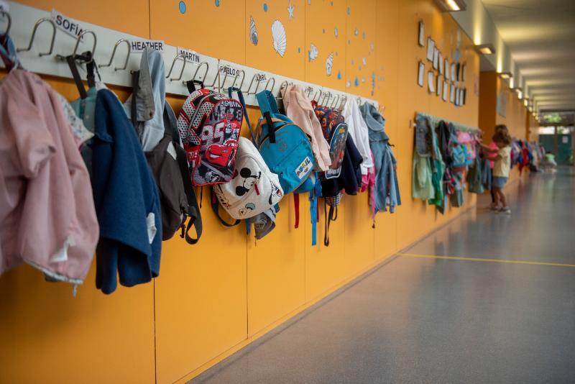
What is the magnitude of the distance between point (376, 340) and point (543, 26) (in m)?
11.1

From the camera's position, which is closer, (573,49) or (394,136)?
(394,136)

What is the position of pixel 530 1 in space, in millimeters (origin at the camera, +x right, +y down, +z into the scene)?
(4565, -3580, 9602)

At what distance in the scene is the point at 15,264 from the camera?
1356 millimetres

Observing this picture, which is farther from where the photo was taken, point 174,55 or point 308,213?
point 308,213

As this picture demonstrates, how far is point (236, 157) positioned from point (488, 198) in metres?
10.6

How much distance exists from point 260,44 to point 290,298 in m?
1.57

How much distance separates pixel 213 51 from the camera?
247 cm

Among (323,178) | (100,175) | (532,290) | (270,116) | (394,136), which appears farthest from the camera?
(394,136)

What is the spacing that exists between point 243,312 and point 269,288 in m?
0.28

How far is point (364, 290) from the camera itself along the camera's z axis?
3945 mm

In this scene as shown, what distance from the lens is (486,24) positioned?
1045 centimetres

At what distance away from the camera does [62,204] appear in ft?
4.36

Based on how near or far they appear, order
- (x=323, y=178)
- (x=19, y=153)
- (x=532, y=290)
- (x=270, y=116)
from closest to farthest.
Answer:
(x=19, y=153) < (x=270, y=116) < (x=323, y=178) < (x=532, y=290)

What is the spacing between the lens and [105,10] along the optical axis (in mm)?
1880

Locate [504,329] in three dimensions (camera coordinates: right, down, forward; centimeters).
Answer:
(132, 84, 311)

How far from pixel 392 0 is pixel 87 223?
4400 mm

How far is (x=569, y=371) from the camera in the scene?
2531 millimetres

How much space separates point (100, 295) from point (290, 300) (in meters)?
1.54

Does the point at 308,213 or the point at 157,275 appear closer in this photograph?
the point at 157,275

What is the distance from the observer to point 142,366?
213cm

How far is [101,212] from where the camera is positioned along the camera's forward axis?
5.03 feet

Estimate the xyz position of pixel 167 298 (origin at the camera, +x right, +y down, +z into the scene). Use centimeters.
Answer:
(-53, 47, 226)
